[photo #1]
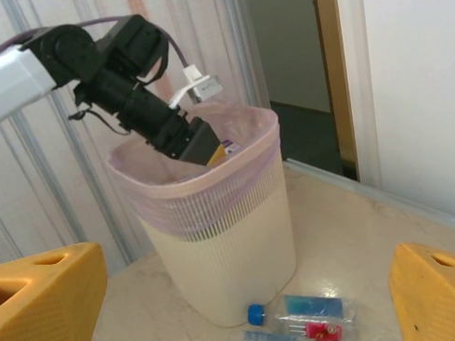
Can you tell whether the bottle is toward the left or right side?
right

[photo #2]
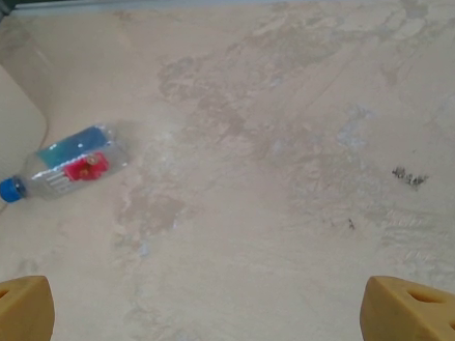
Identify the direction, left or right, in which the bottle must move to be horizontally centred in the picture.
right

